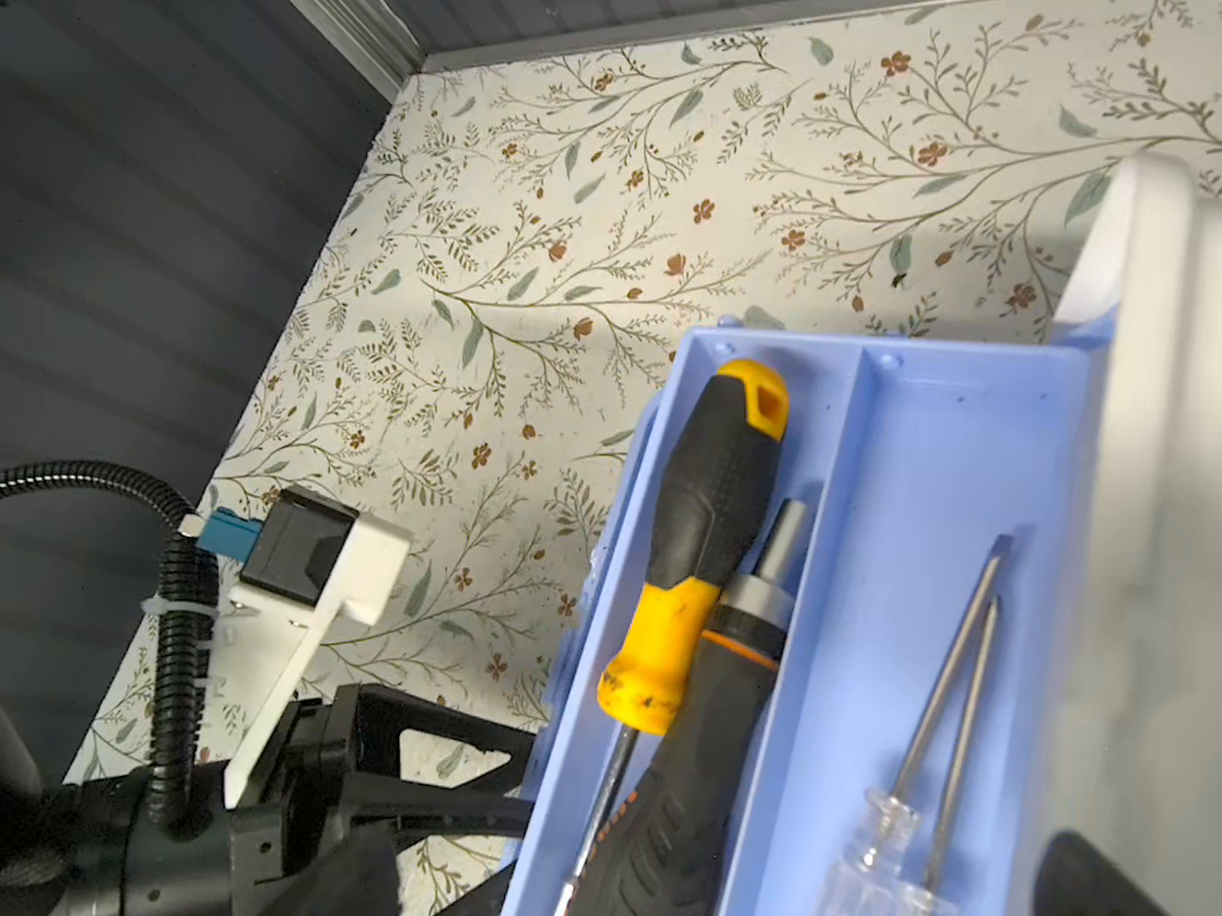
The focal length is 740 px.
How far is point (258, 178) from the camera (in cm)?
66.7
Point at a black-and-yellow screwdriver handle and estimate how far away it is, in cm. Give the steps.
Location: (726, 455)
Opposite edges: (643, 730), (754, 362)
Apparent span = √((754 - 643)² + (730 - 362)²) = 384 px
Real span ≈ 11.5 cm
Distance from the camera = focal length × real span / apparent span = 740 × 11.5 / 384 = 22.2 cm
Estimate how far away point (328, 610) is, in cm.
23.9
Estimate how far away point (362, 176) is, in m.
0.69
